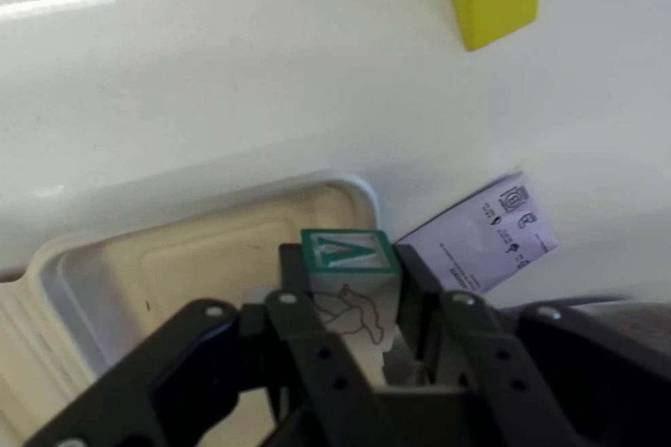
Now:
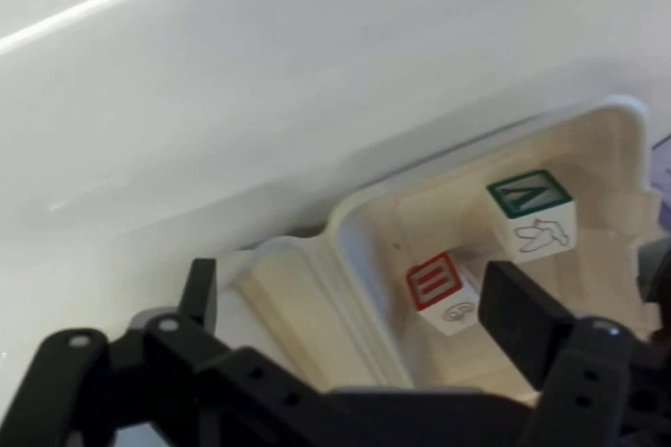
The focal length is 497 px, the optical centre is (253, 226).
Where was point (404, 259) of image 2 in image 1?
[153, 322]
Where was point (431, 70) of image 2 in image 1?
[166, 112]
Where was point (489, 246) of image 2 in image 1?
hidden
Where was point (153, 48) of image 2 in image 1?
out of view
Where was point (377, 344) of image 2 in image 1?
hidden
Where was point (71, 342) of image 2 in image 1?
on the gripper
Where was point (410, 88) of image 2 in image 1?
[144, 128]
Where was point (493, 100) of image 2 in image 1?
[238, 158]
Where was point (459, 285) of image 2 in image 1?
hidden
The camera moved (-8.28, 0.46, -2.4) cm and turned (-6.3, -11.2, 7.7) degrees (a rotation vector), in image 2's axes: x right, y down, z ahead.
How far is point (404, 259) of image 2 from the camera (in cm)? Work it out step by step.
In image 1: (153, 322)
Lens distortion: small
Without the rotation = (153, 322) rotated by (6.3, 11.2, -7.7) degrees = (262, 271)
Shift in x = 262 - 404 = -142 px
Pixels from centre = 262 - 253 = 9 px
Depth = (focal length * move right - pixels from centre * move ahead) / shift = (497 * (-8.28) - 9 * (-2.4)) / (-142) = (-4115.16 - (-21.6)) / (-142) = -4093.56 / (-142) = 28.8 cm
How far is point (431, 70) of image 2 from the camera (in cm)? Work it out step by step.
In image 1: (166, 112)
Lens distortion: small
Without the rotation = (166, 112) rotated by (6.3, 11.2, -7.7) degrees = (244, 62)
Shift in x = 244 - 431 = -187 px
Pixels from centre = 244 - 253 = -9 px
Depth = (focal length * move right - pixels from centre * move ahead) / shift = (497 * (-8.28) - (-9) * (-2.4)) / (-187) = (-4115.16 - 21.6) / (-187) = -4136.76 / (-187) = 22.1 cm
